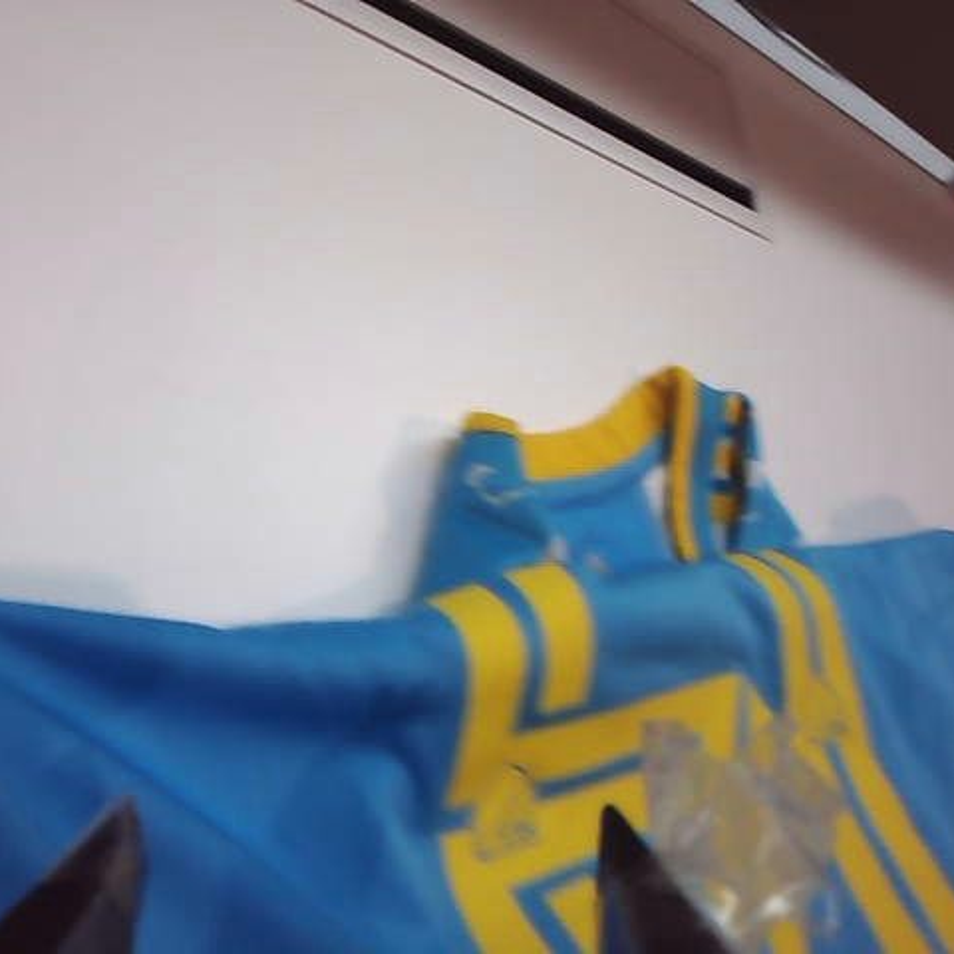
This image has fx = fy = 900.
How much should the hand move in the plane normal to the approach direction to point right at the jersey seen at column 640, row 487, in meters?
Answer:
right 0.071 and down 0.074
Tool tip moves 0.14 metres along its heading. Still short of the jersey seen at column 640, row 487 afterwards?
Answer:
yes
